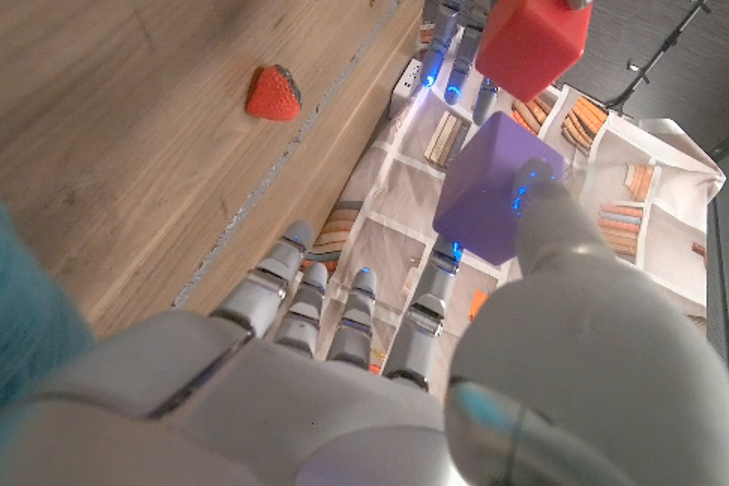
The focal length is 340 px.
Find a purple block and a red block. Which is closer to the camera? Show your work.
Purple block: pixel (498, 188), depth ≈ 12.2 cm
Red block: pixel (530, 42), depth ≈ 16.8 cm
Compare the depths: 12.2 < 16.8
Closer to the camera: purple block
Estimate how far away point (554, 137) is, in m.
0.840
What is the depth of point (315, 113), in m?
0.444
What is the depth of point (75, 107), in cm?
17.4
